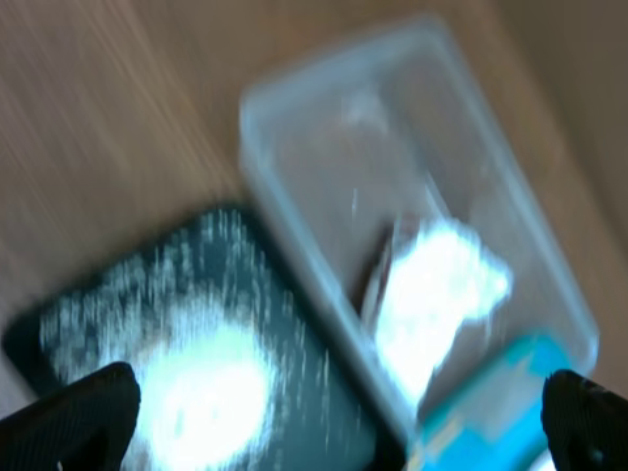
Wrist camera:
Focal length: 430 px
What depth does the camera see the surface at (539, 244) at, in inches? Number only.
13.4
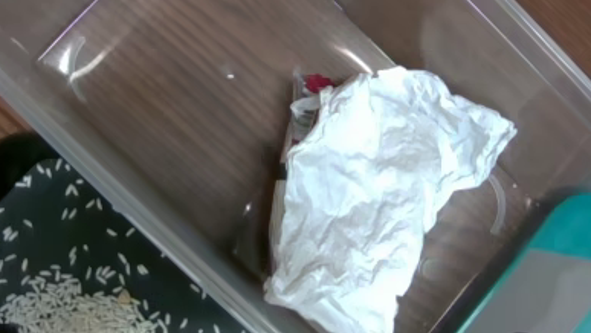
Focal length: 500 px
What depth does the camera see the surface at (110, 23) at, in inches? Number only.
11.5
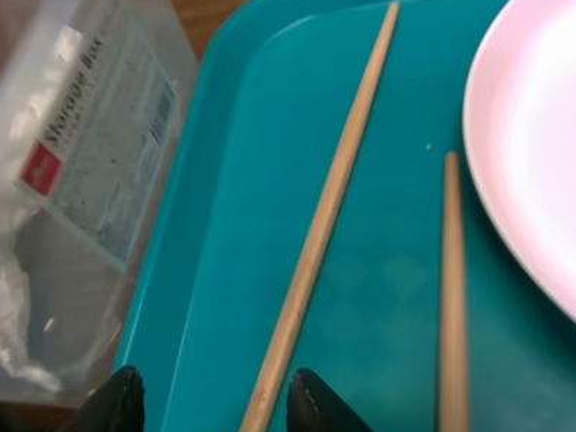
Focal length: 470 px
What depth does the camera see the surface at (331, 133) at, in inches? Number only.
7.8
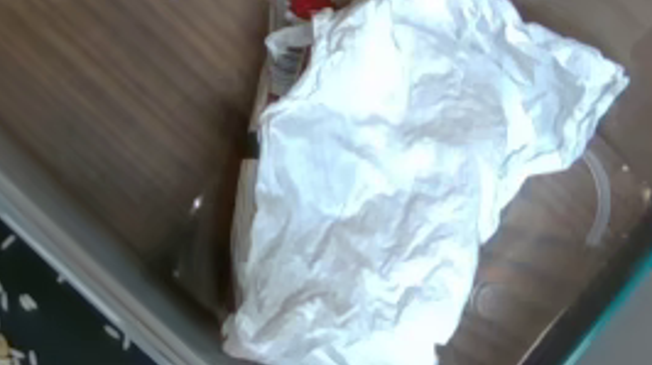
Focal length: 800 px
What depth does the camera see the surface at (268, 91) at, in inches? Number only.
10.4
